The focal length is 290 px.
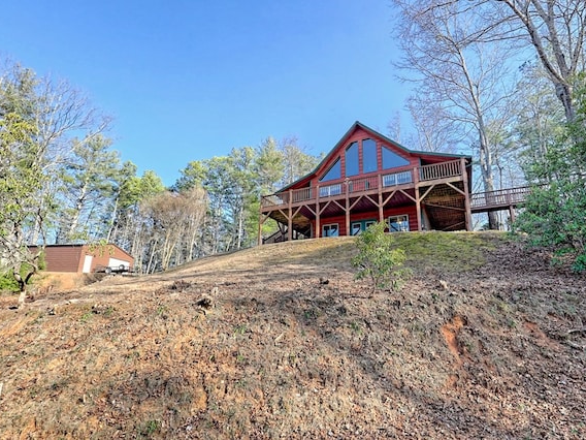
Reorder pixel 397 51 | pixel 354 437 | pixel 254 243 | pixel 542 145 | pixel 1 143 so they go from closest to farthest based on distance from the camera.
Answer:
1. pixel 354 437
2. pixel 1 143
3. pixel 397 51
4. pixel 542 145
5. pixel 254 243

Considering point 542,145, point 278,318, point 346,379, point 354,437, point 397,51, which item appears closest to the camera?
point 354,437

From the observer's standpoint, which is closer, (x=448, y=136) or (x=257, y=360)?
(x=257, y=360)

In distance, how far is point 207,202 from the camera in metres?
26.2

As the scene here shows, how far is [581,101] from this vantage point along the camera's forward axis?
271 inches

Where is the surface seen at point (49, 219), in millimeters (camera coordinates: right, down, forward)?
(-5430, -8, 6584)

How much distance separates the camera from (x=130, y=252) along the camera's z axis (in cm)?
3158

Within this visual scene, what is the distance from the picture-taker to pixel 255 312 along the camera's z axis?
16.0ft

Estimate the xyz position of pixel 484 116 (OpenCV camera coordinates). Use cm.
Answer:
(1313, -709, 1934)

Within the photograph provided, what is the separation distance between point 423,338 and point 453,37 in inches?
655

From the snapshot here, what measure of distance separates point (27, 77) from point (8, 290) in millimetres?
12512

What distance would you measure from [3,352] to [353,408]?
470 centimetres

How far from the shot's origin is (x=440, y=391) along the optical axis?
346cm

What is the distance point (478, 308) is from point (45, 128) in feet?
65.5

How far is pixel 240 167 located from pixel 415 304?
88.3 feet

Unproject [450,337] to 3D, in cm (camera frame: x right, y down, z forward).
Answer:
(240, 179, 432)

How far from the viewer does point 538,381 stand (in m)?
3.57

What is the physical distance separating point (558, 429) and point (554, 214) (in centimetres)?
531

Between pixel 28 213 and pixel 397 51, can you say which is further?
pixel 397 51

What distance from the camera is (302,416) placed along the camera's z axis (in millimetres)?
3075

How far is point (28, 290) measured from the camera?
7.58m

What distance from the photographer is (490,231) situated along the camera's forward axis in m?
11.1

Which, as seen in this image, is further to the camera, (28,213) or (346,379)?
(28,213)
